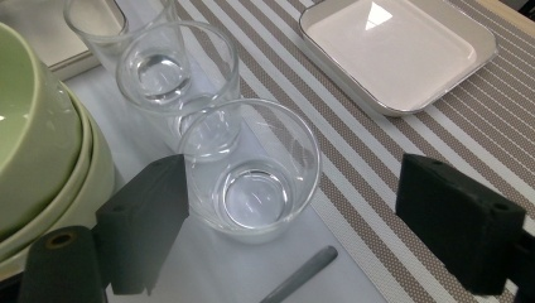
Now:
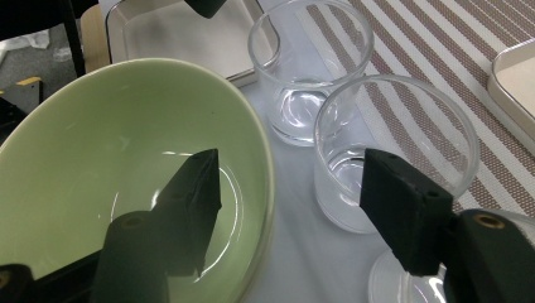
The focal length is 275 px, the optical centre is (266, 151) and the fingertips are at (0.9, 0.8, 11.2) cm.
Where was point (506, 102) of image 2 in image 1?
[318, 51]
